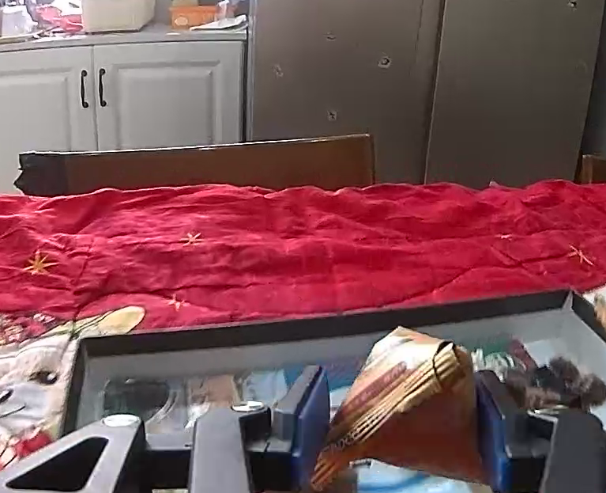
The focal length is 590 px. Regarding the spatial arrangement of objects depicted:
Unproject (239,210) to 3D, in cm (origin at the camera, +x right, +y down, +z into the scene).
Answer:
(-5.8, -3.2, 53.6)

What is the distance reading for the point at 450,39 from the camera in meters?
1.34

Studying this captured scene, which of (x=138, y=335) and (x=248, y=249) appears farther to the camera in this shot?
(x=248, y=249)

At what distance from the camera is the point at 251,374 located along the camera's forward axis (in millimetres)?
337

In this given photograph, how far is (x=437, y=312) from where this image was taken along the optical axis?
13.96 inches

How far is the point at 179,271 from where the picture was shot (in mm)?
455

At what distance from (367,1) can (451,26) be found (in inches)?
8.56

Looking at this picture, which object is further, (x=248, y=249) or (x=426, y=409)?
(x=248, y=249)

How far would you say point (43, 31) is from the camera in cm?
163.4

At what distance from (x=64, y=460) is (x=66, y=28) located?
1854mm

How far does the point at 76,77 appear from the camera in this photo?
1.62m

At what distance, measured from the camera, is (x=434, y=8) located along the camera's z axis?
4.286ft

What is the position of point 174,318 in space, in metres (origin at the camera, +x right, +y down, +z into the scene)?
(-0.089, 0.049, 0.397)

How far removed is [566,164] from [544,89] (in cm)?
23.9

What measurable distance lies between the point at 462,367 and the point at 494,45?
1402 mm

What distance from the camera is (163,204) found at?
0.55 metres

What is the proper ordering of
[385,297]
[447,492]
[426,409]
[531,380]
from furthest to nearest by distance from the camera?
1. [385,297]
2. [531,380]
3. [447,492]
4. [426,409]
